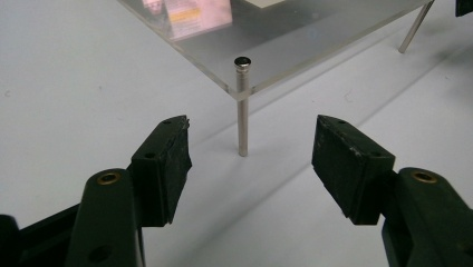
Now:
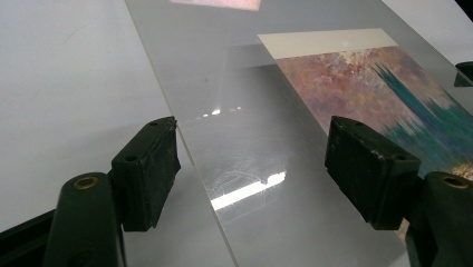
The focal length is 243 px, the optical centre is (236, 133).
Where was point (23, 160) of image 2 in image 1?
[34, 29]
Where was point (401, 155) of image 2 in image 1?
on the gripper
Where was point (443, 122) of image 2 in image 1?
out of view
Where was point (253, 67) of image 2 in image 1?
out of view
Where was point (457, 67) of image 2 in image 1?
out of view
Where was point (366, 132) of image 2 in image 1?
on the gripper
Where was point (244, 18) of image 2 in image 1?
out of view
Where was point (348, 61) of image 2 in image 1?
out of view
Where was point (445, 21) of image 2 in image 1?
out of view
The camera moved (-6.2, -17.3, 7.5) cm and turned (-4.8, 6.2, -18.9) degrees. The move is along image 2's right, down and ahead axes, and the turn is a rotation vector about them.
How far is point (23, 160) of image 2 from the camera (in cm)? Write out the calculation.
In image 1: (34, 29)
Lens distortion: small
Corrected for the turn = (34, 29) rotated by (4.8, -6.2, 18.9) degrees = (30, -83)
Parallax in y = -83 - 160 = -243 px
Pixels from centre = -83 - 133 = -216 px
Depth = (focal length · move down - pixels from centre · move ahead) / parallax = (243 · (-17.3) - (-216) · 7.5) / (-243) = (-4203.9 - (-1620)) / (-243) = -2583.9 / (-243) = 10.6 cm
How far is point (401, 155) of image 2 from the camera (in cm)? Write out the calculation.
In image 1: it moves with the camera, so can't triangulate
Depth ≈ 7.0 cm
